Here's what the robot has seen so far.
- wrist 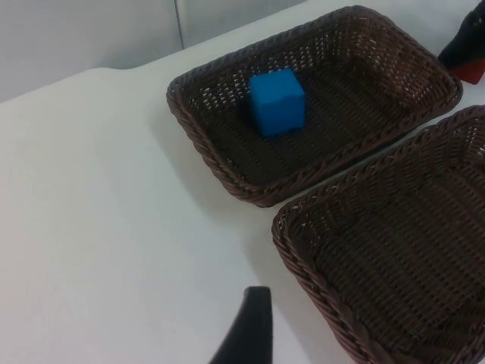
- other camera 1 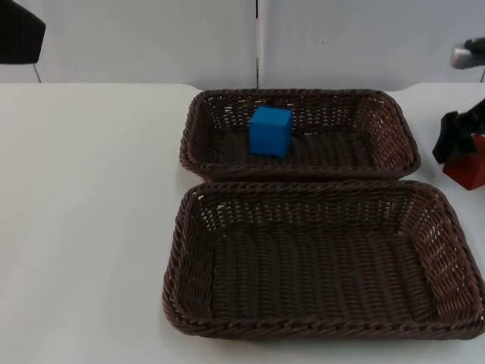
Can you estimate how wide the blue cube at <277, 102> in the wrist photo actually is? In reality, the blue cube at <277, 102> in the wrist photo is 6.1 cm wide.
